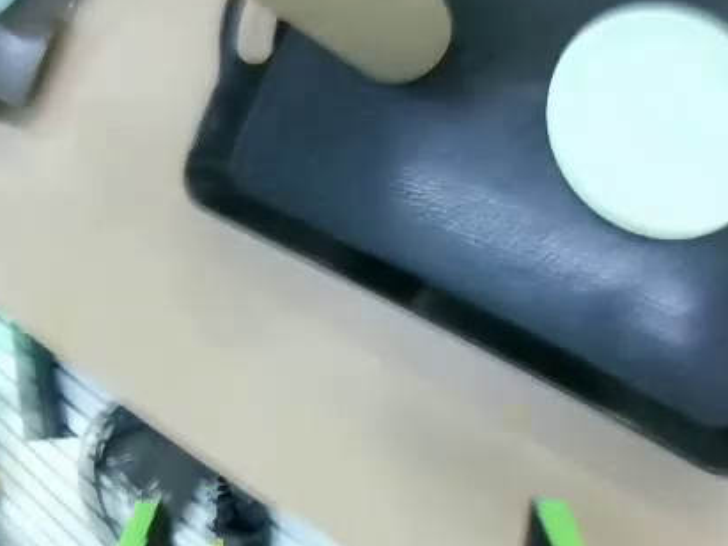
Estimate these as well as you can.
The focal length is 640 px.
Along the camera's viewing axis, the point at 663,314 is 323 millimetres out.
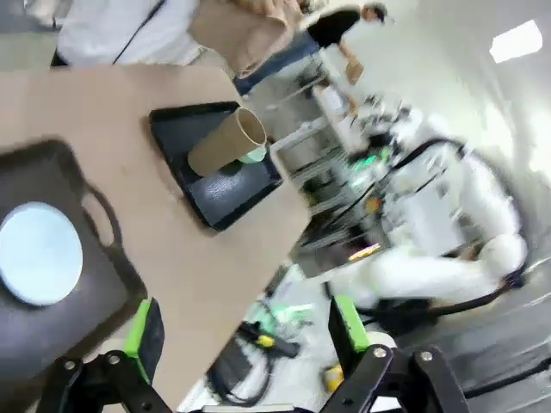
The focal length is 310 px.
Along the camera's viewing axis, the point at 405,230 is 2565 millimetres out.
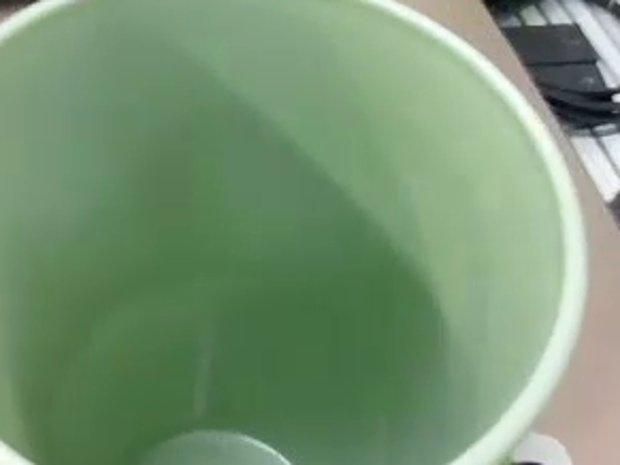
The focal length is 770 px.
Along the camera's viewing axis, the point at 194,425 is 203 millimetres out.
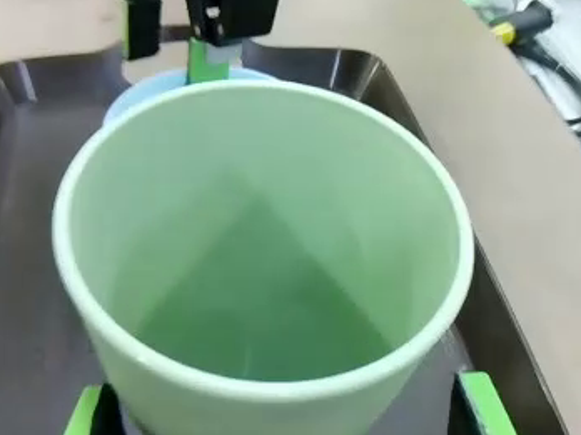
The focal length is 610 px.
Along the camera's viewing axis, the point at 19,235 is 315 millimetres out.
